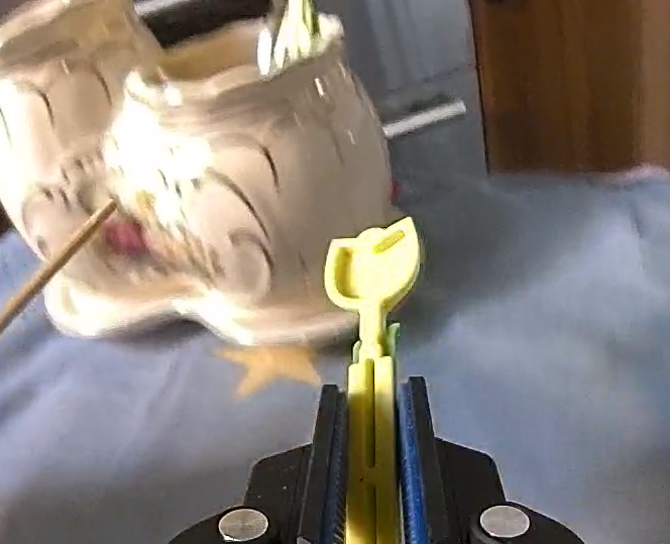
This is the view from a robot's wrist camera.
What depth does the camera see pixel (264, 448) at? Answer in centimetres.

21.6 centimetres

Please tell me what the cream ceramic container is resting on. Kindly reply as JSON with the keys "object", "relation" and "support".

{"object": "cream ceramic container", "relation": "on", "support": "blue cloth"}

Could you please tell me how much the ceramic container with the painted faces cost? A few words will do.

Can't tell from the photo.

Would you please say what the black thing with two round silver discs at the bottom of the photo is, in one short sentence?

It is the robot's or hand-held gripper.

camera to pixel (101, 464) distance pls
Answer in centimetres.

22.2 centimetres

How much distance separates the camera from pixel (34, 327)? Answer in centimetres.

30.1 centimetres

Which is closer to the camera if you compare pixel (288, 125) and the spot near (375, 292)?

the spot near (375, 292)

